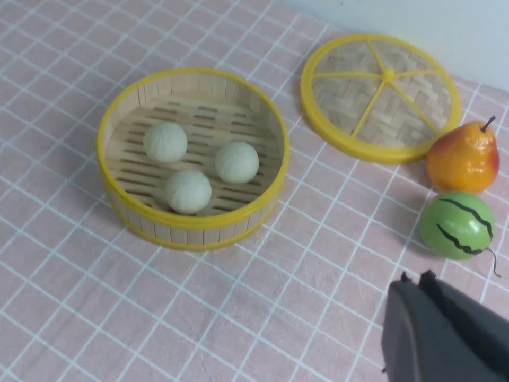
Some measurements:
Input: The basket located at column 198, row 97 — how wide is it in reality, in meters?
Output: It measures about 0.212 meters.
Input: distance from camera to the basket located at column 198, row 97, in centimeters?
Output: I'd say 62.9 centimeters.
